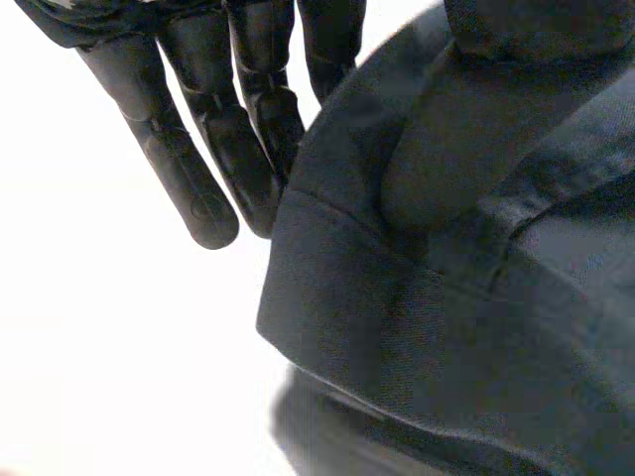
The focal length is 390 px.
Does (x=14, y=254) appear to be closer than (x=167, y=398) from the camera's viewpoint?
No

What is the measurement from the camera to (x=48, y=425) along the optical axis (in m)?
0.399

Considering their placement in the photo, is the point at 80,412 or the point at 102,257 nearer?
the point at 80,412

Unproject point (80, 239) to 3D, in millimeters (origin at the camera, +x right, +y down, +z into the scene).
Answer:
(-355, -3, 578)

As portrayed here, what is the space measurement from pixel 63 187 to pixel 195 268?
0.236 metres

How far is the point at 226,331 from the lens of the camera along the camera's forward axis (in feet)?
1.390

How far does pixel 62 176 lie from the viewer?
57.4 centimetres

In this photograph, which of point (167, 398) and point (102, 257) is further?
point (102, 257)

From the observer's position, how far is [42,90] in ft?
1.807

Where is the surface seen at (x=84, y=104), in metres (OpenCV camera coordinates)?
(-0.346, -0.203, 0.572)

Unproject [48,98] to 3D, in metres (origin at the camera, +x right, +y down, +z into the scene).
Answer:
(-0.389, -0.206, 0.555)

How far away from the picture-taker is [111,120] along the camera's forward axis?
0.584m

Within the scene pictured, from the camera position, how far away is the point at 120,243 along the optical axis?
59.8 cm

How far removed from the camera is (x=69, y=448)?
14.10 inches

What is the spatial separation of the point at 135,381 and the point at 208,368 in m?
0.091

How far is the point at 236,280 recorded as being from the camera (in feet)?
1.664

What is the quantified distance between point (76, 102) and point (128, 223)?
0.190 metres

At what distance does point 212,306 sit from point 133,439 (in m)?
0.167

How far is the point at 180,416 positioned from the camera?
1.129 ft

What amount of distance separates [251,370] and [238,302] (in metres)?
0.117

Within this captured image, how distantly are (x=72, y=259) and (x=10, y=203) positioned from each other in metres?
0.115
